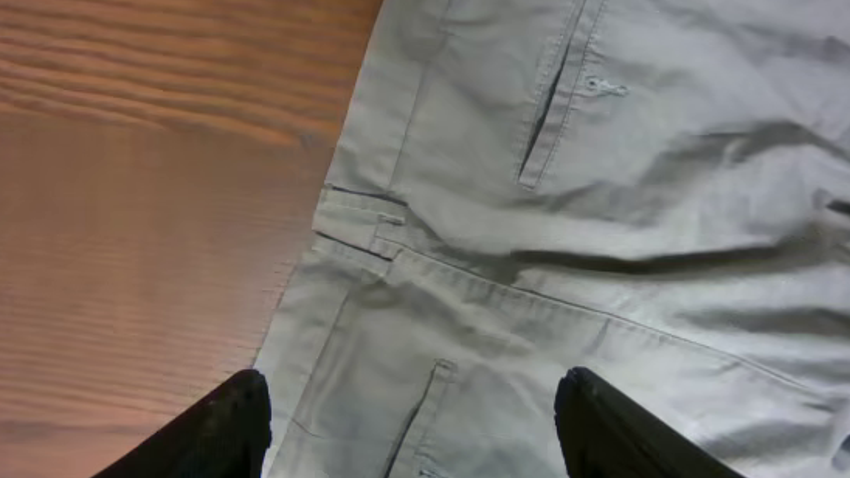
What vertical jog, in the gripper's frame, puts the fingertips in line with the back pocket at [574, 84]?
12 millimetres up
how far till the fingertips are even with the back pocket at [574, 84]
227 millimetres
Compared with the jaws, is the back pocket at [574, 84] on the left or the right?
right
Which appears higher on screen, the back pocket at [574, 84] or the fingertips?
the back pocket at [574, 84]
